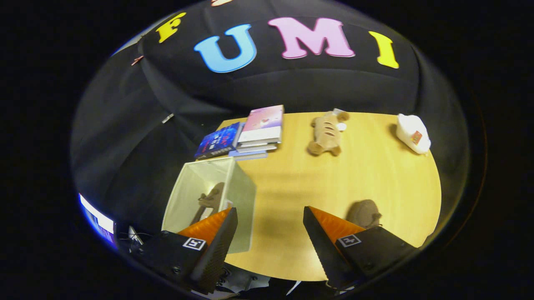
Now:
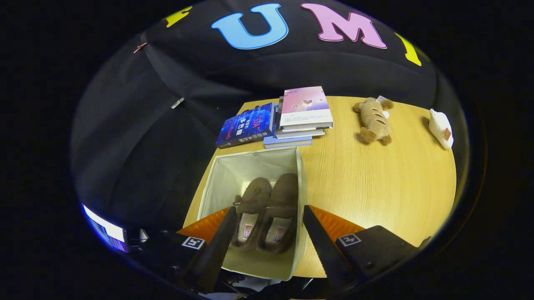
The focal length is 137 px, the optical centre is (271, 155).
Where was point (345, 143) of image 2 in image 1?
[295, 155]
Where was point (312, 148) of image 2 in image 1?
[266, 161]
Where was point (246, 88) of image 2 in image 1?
[227, 107]
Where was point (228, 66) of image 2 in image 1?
[209, 87]
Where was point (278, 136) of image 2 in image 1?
[238, 150]
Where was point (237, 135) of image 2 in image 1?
[210, 149]
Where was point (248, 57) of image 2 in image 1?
[224, 80]
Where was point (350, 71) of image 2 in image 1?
[313, 87]
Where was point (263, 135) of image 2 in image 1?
[228, 149]
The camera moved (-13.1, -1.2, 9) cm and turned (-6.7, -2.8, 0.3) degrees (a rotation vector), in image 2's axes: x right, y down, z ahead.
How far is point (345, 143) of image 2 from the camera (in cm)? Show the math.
Same point in image 1: (295, 155)
Lens distortion: too large to triangulate
Depth by eye: about 41.2 cm
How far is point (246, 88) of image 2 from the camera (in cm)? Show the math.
Same point in image 1: (227, 107)
Lens distortion: too large to triangulate
Depth by eye: about 73.2 cm
